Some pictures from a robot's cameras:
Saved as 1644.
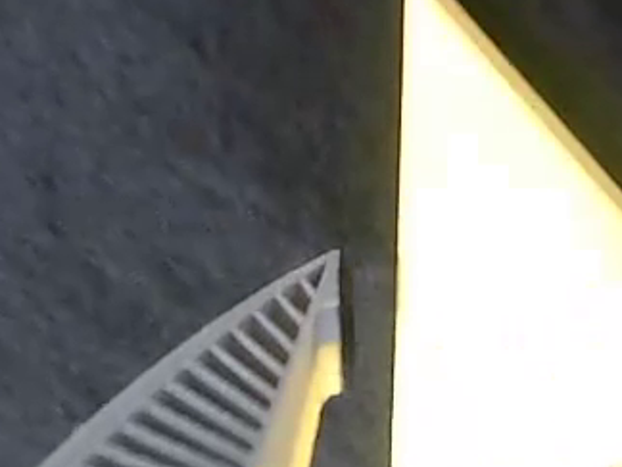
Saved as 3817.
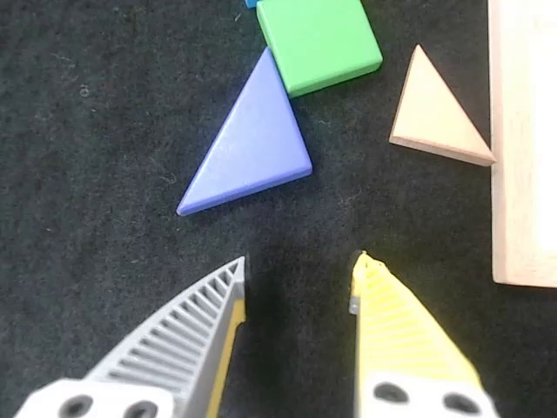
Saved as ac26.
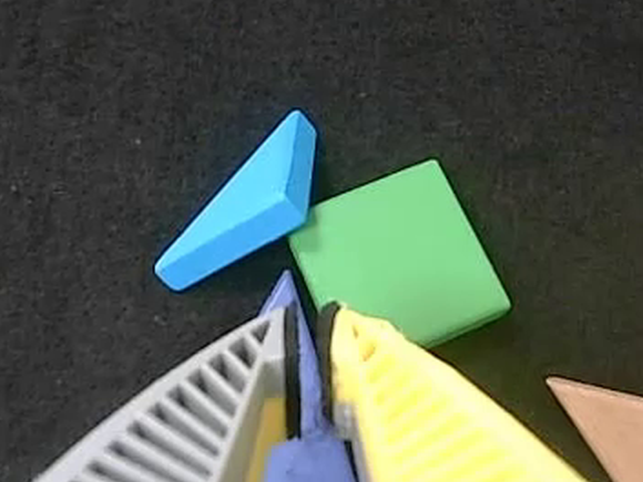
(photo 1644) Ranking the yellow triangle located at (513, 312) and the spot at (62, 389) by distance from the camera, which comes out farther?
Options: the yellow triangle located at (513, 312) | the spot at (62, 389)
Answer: the spot at (62, 389)
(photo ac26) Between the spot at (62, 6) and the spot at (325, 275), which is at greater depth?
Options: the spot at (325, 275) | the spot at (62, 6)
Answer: the spot at (62, 6)
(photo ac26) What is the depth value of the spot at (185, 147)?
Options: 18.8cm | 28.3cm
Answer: 18.8cm
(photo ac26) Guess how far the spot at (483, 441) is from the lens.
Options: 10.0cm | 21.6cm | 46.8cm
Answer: 10.0cm
